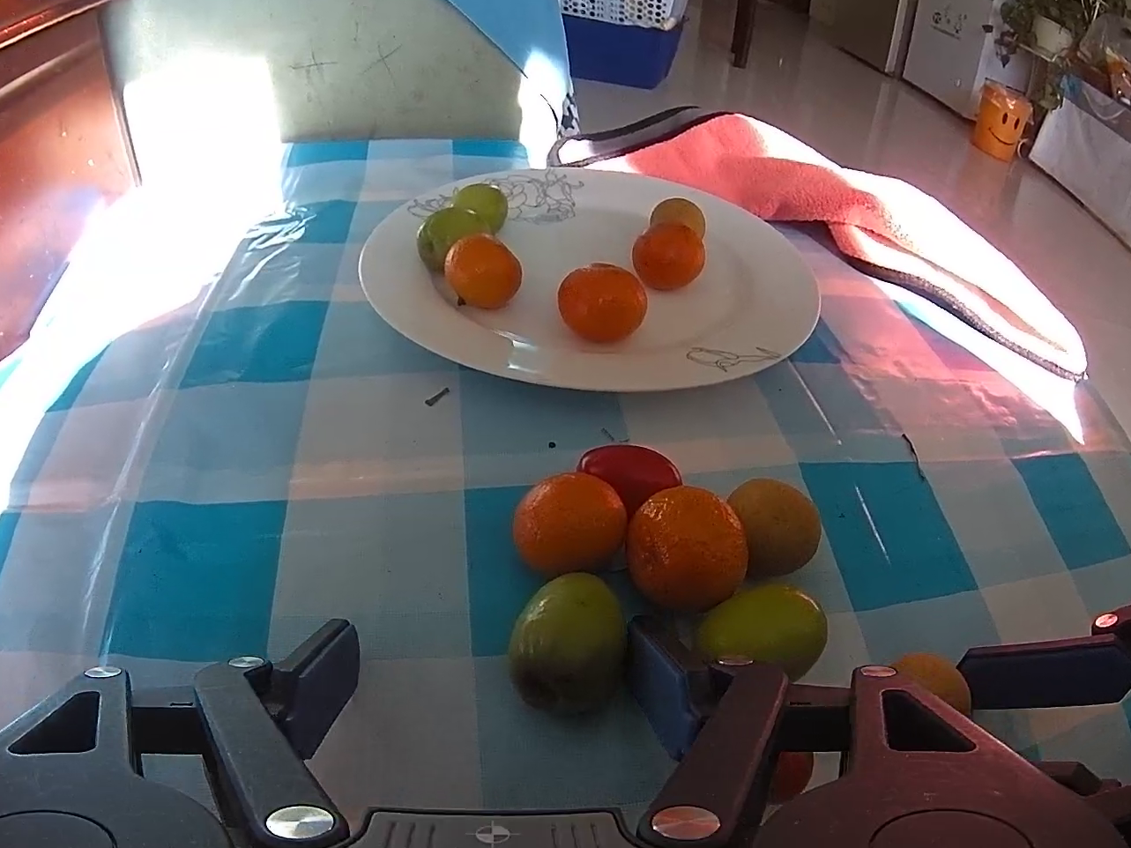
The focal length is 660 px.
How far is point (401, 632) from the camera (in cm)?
17.4
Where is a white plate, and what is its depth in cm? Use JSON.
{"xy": [755, 302], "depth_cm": 26.3}
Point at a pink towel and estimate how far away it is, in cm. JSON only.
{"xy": [892, 231], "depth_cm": 29.0}
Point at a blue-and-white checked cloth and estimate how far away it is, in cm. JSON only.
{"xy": [212, 454], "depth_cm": 21.6}
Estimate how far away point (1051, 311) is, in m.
0.27
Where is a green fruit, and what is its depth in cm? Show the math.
Location: (569, 633)
Edges: (567, 574), (567, 713)
Size in pixels = 713 − 574 = 139 px
Real size ≈ 3.4 cm
Distance = focal length × real size ÷ size in pixels = 660 × 3.4 ÷ 139 = 16.1 cm
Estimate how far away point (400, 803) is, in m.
0.14
